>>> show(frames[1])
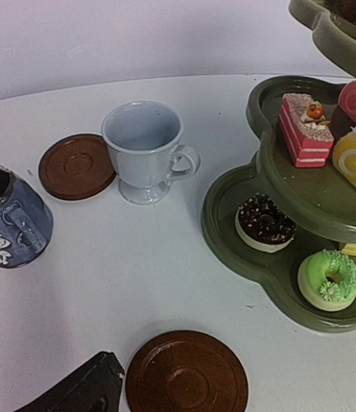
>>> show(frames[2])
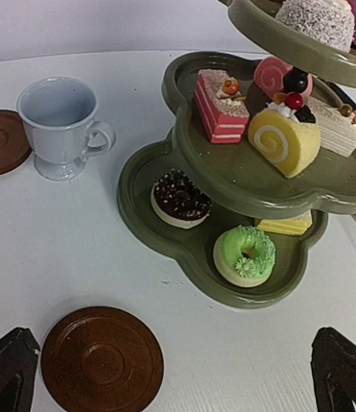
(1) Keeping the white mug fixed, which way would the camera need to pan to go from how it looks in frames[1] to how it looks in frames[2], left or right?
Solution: Right.
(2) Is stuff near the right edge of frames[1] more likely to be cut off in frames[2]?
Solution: No.
